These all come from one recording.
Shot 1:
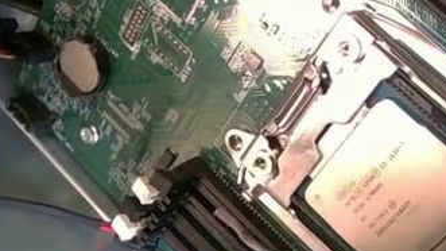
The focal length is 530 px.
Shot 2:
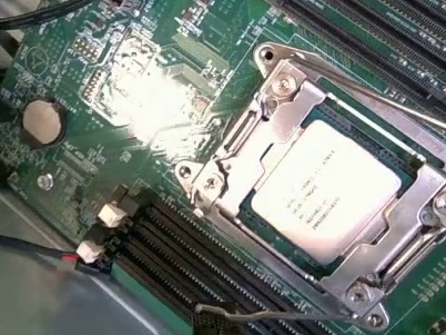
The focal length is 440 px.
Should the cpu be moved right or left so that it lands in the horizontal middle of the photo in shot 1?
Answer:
left
